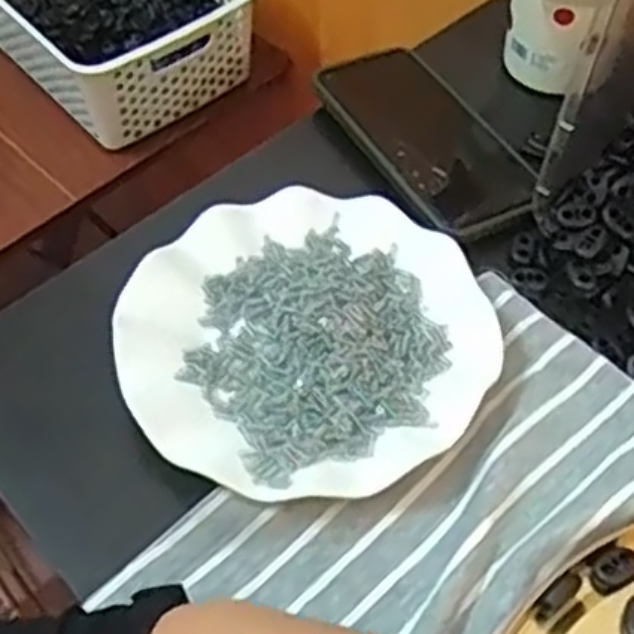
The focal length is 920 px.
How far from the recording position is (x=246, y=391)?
46.3 cm

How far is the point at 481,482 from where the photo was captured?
433 millimetres

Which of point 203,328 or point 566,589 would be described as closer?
point 566,589

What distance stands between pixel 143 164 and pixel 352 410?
0.528 m

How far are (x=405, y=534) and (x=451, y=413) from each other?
0.059 meters

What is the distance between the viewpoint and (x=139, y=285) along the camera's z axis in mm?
487

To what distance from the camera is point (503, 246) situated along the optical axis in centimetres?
53.4

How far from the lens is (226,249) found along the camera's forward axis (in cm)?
50.7

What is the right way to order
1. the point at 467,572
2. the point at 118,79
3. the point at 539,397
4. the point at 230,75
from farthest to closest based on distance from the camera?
the point at 230,75
the point at 118,79
the point at 539,397
the point at 467,572

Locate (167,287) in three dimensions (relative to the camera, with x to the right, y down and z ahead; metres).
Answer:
(-0.080, -0.016, 0.491)

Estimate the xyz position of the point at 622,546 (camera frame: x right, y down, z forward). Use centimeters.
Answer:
(13.3, 10.0, 41.8)

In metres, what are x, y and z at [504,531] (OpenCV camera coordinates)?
(0.083, 0.095, 0.422)

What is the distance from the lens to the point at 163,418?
0.444 metres

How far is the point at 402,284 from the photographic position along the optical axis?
0.492 m

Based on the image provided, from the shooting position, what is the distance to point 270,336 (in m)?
0.480

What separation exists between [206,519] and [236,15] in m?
0.577

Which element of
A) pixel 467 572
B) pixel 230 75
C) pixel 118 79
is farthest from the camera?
pixel 230 75

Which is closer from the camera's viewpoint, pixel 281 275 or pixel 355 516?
pixel 355 516

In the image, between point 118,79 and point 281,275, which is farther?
point 118,79

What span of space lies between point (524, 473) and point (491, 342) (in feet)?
0.212

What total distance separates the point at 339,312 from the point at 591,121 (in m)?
0.278

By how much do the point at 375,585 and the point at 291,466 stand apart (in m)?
0.062

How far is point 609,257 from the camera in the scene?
0.496 m
